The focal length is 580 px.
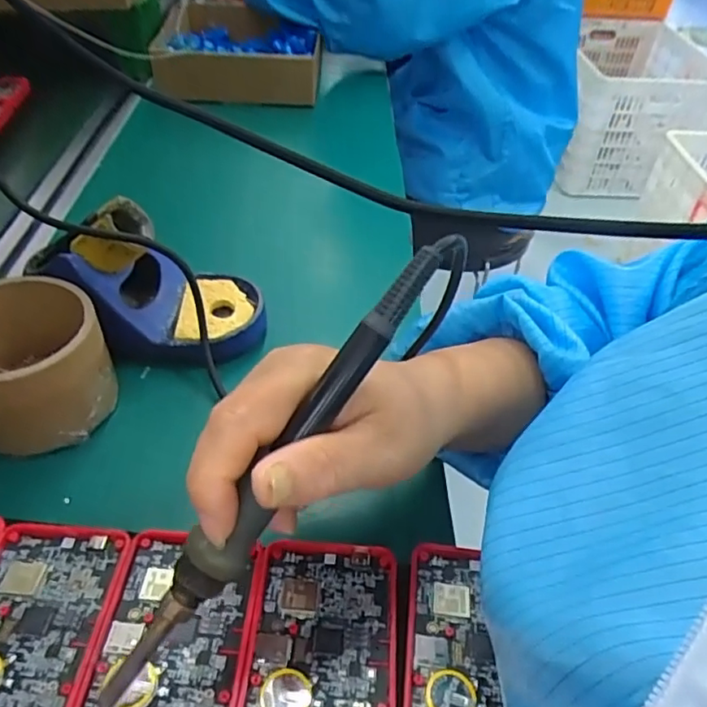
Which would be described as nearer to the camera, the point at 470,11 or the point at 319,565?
the point at 319,565

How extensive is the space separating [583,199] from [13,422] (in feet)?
6.804

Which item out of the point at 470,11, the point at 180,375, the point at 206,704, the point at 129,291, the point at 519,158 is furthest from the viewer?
the point at 519,158

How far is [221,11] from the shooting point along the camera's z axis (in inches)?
32.36

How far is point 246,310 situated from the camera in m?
0.399

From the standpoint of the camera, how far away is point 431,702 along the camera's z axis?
9.08 inches

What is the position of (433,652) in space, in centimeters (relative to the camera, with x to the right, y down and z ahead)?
(3.4, 12.6, 24.7)

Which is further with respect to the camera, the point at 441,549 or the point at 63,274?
the point at 63,274

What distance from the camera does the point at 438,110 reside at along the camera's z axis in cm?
86.4

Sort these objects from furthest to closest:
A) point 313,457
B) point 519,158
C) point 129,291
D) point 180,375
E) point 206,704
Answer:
1. point 519,158
2. point 129,291
3. point 180,375
4. point 206,704
5. point 313,457

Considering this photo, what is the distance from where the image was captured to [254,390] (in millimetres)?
205

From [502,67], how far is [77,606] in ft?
2.696

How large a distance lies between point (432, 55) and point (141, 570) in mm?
763

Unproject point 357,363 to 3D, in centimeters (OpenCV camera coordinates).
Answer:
(0.1, 0.4, 20.4)

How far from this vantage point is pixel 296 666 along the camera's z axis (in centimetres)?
24.1

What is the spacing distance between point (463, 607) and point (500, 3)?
755 mm

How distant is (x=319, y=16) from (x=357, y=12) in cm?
5.2

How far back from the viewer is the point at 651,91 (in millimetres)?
1858

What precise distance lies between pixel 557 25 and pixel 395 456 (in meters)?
0.800

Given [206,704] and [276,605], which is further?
[276,605]

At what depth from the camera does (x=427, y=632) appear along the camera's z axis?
0.830 ft

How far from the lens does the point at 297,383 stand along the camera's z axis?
0.686 ft

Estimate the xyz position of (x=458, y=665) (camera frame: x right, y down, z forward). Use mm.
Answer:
(44, 131, 244)
